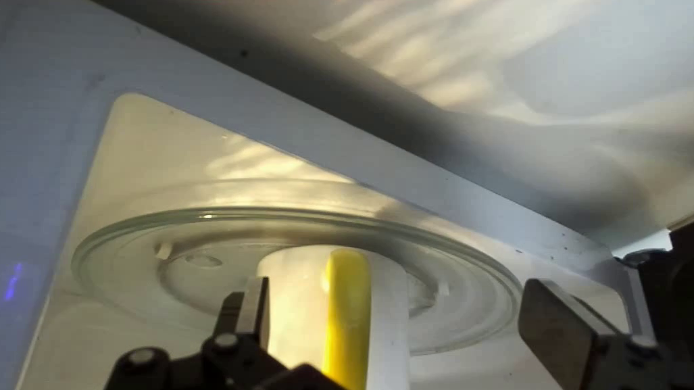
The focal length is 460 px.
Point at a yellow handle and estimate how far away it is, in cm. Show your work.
Position in the image: (349, 276)
Edge pixels: (327, 323), (370, 324)
Size in pixels = √((370 − 327)² + (324 − 323)²) = 43 px
Real size ≈ 1.6 cm
Distance = focal length × real size ÷ size in pixels = 460 × 1.6 ÷ 43 = 17.1 cm
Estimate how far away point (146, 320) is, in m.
0.369
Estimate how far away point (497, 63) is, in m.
0.176
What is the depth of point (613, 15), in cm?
15.5
